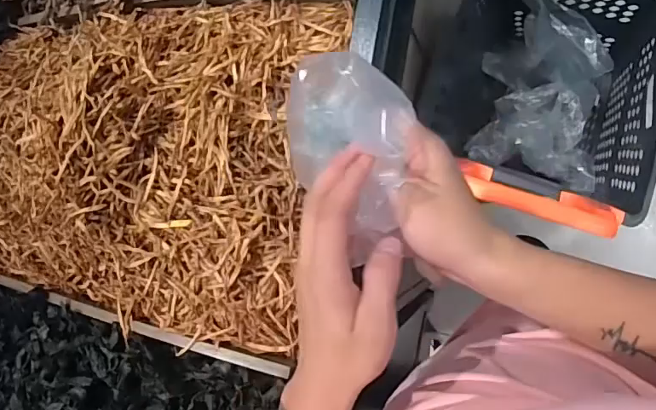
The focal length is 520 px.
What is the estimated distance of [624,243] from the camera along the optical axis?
1254 millimetres

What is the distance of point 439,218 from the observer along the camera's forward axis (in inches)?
12.27

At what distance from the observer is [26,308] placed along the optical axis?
689 mm

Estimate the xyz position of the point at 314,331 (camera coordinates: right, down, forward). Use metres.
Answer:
(-0.009, 0.077, 0.314)

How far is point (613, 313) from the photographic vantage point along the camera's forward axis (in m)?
0.298

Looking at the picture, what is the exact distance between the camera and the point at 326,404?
1.059ft

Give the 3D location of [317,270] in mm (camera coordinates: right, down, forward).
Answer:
(-6, 39, 311)

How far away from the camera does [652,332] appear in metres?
0.288

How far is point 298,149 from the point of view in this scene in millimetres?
352

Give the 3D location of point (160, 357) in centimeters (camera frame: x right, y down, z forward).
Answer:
(-22.6, 19.5, 64.7)

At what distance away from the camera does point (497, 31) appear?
1191 millimetres

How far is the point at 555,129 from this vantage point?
1.119 metres
